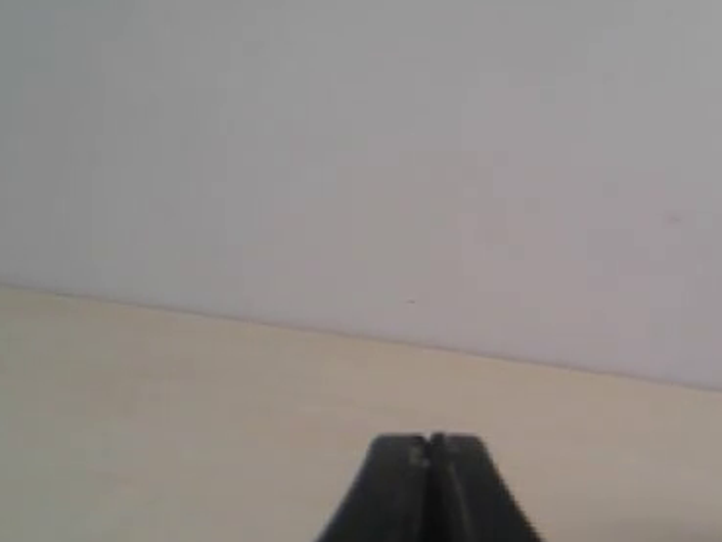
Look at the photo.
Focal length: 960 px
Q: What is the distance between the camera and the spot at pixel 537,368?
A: 70.2 cm
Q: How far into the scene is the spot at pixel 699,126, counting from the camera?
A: 63.4 cm
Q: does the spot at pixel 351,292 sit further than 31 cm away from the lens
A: Yes
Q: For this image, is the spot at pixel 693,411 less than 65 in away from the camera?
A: Yes
